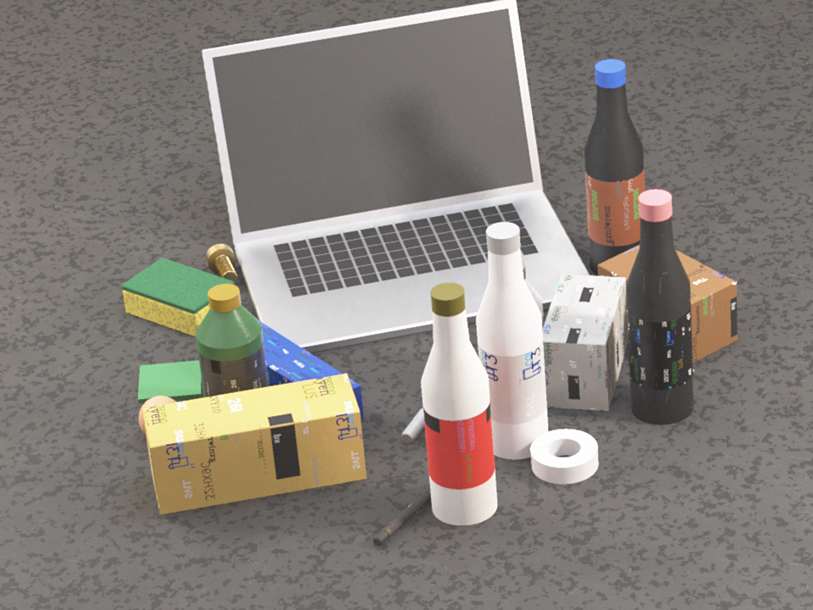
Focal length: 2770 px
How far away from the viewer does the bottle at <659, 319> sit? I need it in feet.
8.4 feet
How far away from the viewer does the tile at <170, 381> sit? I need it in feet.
9.0 feet
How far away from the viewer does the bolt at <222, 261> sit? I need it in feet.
9.6 feet
